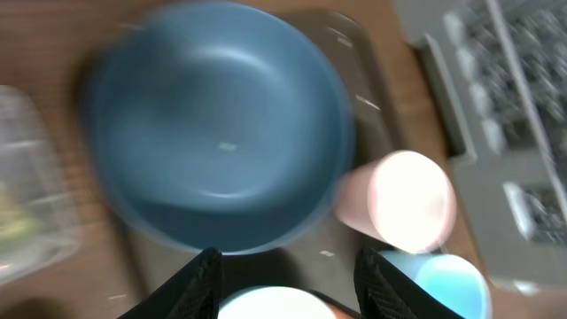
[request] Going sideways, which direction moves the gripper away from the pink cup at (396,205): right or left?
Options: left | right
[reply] left
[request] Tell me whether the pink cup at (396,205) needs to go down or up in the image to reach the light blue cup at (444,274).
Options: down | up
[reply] down
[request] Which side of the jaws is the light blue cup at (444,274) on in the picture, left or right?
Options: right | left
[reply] right
